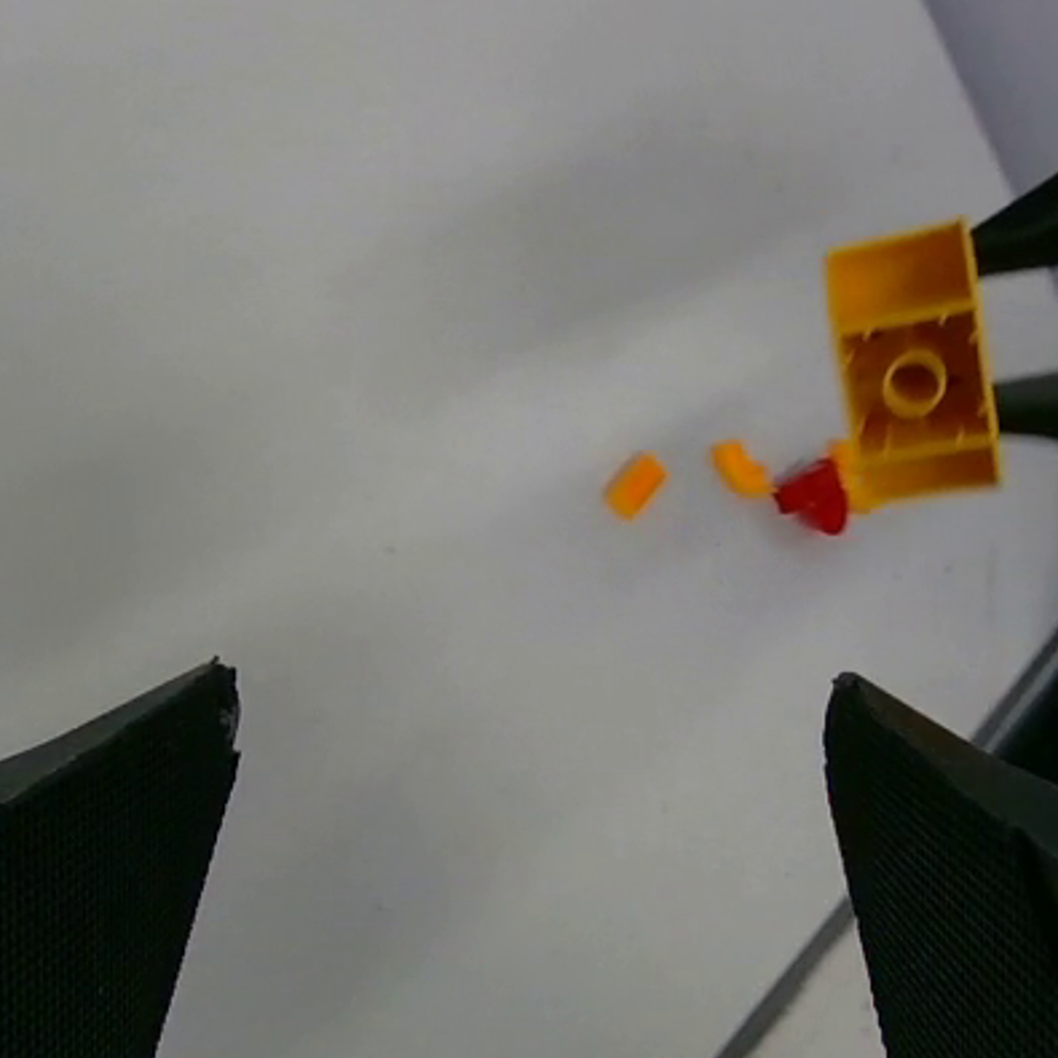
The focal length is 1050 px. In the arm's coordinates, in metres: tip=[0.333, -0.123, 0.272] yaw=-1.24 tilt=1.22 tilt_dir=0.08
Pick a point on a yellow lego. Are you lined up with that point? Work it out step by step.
Yellow lego: at (901, 290)
Where the gripper would land if lowered straight down: (121, 769)
Gap right in the image ≈ 0.098 m
Gap up in the image ≈ 0.097 m
Image right, in the arm's axes = (cos(yaw), sin(yaw)) = (cos(-1.24), sin(-1.24)) = (0.325, -0.946)
Image up, in the arm's axes = (-sin(yaw), cos(yaw)) = (0.946, 0.325)
Move = gap right * image right + gap up * image up = 0.098 * (0.325, -0.946) + 0.097 * (0.946, 0.325) = (0.124, -0.061) m
Target = tip + move = (0.333, -0.123) + (0.124, -0.061) = (0.457, -0.184) m
Distance to move = sqrt(0.124^2 + (-0.061)^2) = 0.138 m
Lined up (within 0.02 m)? 0.138 >= 0.02, so no
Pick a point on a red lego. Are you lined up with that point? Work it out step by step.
Red lego: at (812, 496)
Where the gripper would land if lowered straight down: (121, 769)
Gap right in the image ≈ 0.332 m
Gap up in the image ≈ 0.161 m
Image right, in the arm's axes = (cos(yaw), sin(yaw)) = (cos(-1.24), sin(-1.24)) = (0.325, -0.946)
Image up, in the arm's axes = (-sin(yaw), cos(yaw)) = (0.946, 0.325)
Move = gap right * image right + gap up * image up = 0.332 * (0.325, -0.946) + 0.161 * (0.946, 0.325) = (0.260, -0.262) m
Target = tip + move = (0.333, -0.123) + (0.260, -0.262) = (0.593, -0.385) m
Distance to move = sqrt(0.260^2 + (-0.262)^2) = 0.369 m
Lined up (within 0.02 m)? 0.369 >= 0.02, so no
